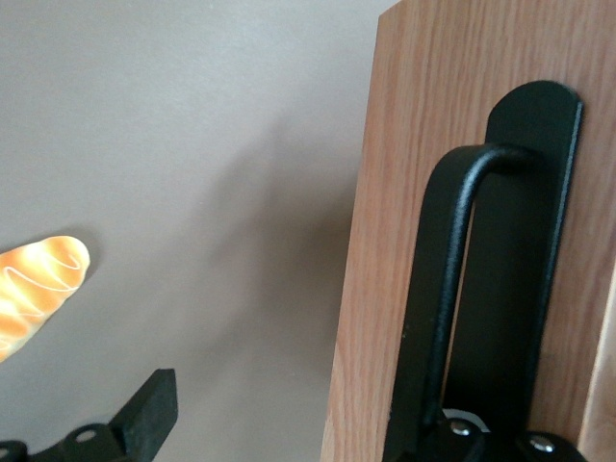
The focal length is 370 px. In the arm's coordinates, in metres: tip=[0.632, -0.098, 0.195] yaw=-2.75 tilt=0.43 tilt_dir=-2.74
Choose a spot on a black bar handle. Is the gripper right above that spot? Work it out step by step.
Black bar handle: at (439, 288)
Spot straight below the gripper: (206, 263)
Error right in the picture ≈ 0.021 m
Error up in the picture ≈ 0.048 m, after correcting for the viewing angle (in raw pixels, the point is below the landing spot)
Picture right, in the arm's axes = (cos(yaw), sin(yaw)) = (cos(-2.75), sin(-2.75)) = (-0.924, -0.382)
Picture up, in the arm's axes = (-sin(yaw), cos(yaw)) = (0.382, -0.924)
Move = error right × picture right + error up × picture up = 0.021 × (-0.924, -0.382) + 0.048 × (0.382, -0.924) = (-0.001, -0.052) m
New position = tip + move = (0.632, -0.098) + (-0.001, -0.052) = (0.631, -0.150) m
Length of the move = √((-0.001)² + (-0.052)²) = 0.052 m
Lined up (within 0.02 m)? 0.052 ≥ 0.02, so no
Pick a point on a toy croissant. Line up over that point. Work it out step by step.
Toy croissant: at (34, 288)
Spot straight below the gripper: (206, 263)
Error right in the picture ≈ -0.124 m
Error up in the picture ≈ 0.000 m
Picture right, in the arm's axes = (cos(yaw), sin(yaw)) = (cos(-2.75), sin(-2.75)) = (-0.924, -0.382)
Picture up, in the arm's axes = (-sin(yaw), cos(yaw)) = (0.382, -0.924)
Move = error right × picture right + error up × picture up = -0.124 × (-0.924, -0.382) + 0.000 × (0.382, -0.924) = (0.115, 0.047) m
New position = tip + move = (0.632, -0.098) + (0.115, 0.047) = (0.747, -0.051) m
Length of the move = √(0.115² + 0.047²) = 0.124 m
Lined up before the move (within 0.02 m)? 0.124 ≥ 0.02, so no
